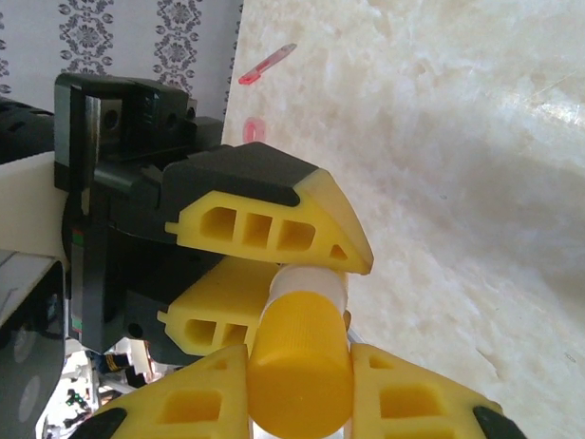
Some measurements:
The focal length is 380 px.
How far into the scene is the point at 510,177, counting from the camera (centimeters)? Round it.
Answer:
26 cm
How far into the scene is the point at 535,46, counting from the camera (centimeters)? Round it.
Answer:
24 cm
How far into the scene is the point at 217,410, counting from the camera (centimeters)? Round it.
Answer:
7 cm
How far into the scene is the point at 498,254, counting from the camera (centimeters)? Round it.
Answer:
27 cm
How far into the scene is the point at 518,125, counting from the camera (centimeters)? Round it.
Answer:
25 cm
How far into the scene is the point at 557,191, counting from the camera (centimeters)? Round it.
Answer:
24 cm
